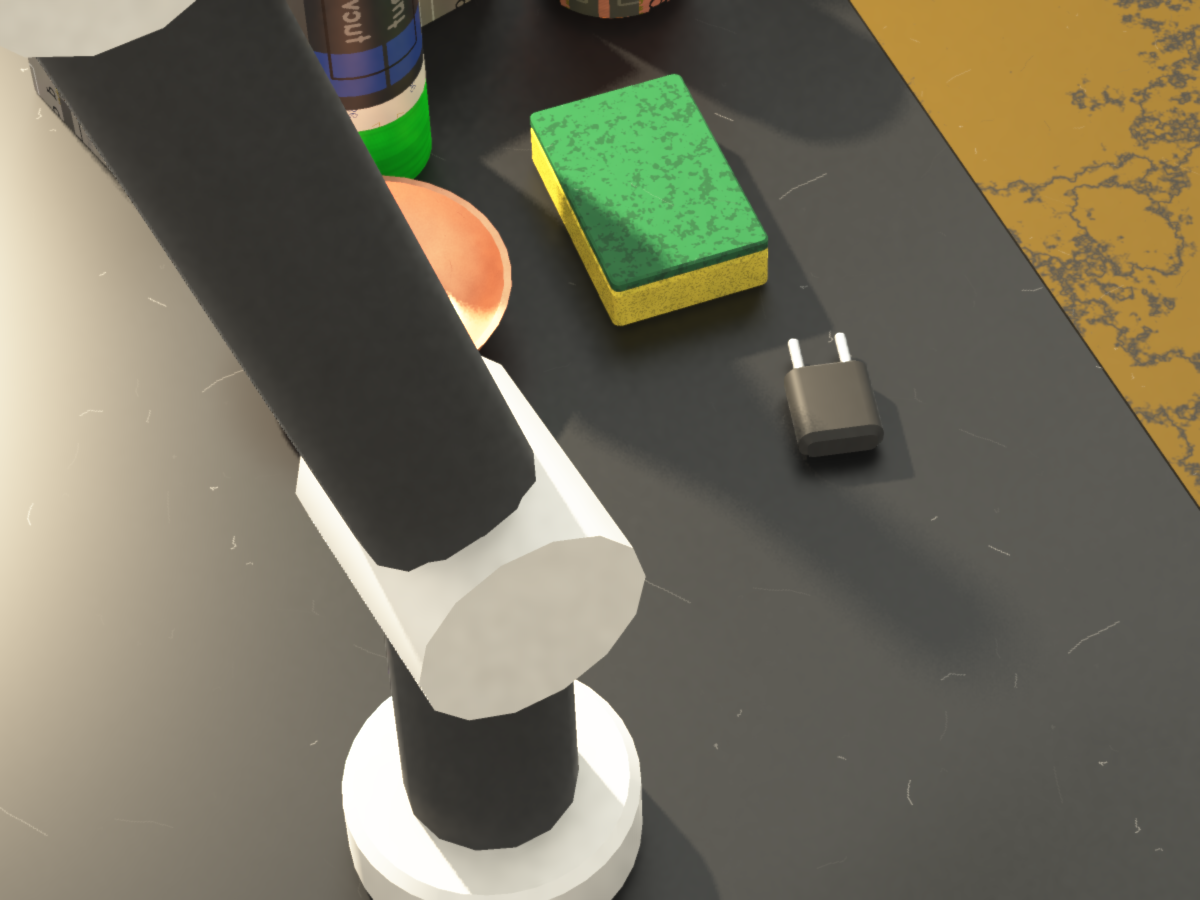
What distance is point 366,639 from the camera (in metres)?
1.270

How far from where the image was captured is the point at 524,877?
116.2 centimetres

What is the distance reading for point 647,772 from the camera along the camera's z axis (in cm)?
122.9

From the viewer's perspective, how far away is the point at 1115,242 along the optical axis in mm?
2239

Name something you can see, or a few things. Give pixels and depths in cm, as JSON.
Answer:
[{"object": "sponge", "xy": [649, 199], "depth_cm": 137.2}]

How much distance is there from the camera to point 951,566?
1.285 metres

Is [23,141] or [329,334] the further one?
[23,141]

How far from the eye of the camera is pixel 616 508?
4.287 feet

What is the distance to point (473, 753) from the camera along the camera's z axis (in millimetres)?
1123

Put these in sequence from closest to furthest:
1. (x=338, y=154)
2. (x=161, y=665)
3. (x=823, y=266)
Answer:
(x=338, y=154)
(x=161, y=665)
(x=823, y=266)

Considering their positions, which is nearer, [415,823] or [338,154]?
[338,154]

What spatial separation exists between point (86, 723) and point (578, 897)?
8.14 inches

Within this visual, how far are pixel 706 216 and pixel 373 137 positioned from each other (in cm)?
14.2

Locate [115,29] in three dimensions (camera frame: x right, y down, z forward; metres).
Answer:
(-0.113, -0.098, 0.789)

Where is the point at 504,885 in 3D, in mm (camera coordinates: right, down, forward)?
(-33, 150, 1160)

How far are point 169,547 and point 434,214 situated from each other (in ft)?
0.601

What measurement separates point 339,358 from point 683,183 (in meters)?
0.460

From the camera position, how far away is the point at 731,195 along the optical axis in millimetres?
1372
